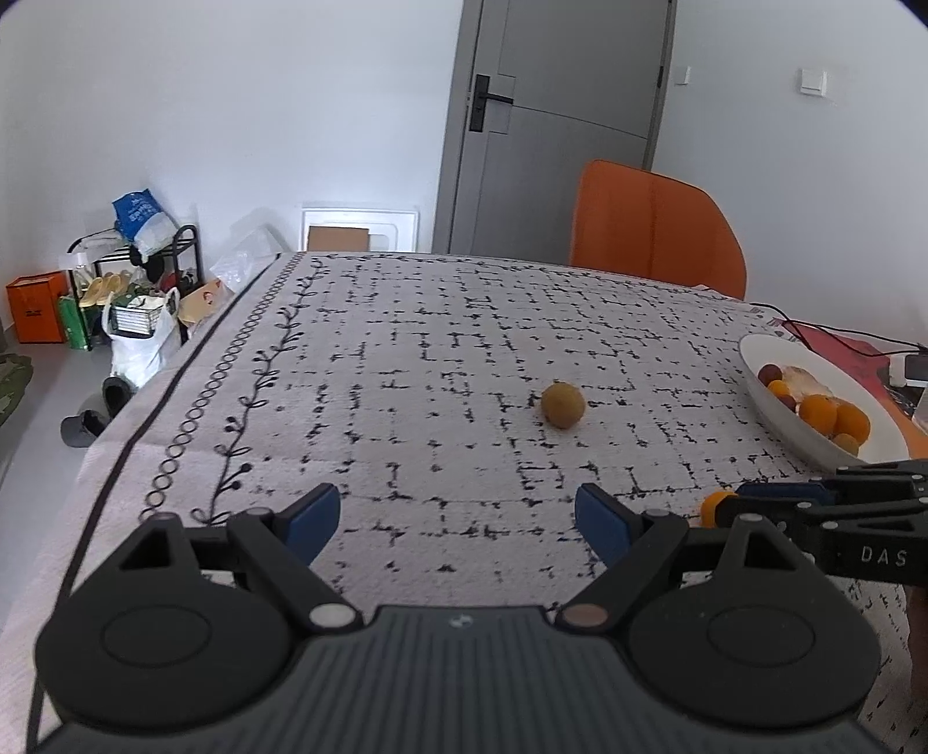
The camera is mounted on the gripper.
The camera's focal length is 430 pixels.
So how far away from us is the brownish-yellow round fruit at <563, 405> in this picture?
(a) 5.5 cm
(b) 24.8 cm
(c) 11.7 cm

(b)

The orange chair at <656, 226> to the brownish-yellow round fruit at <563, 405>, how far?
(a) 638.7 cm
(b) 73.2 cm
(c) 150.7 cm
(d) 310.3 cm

(b)

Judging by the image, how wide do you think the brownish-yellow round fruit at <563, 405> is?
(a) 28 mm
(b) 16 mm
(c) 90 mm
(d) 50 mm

(a)

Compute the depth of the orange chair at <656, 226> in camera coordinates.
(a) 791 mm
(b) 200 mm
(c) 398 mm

(a)

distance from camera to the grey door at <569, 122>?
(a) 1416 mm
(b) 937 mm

(a)

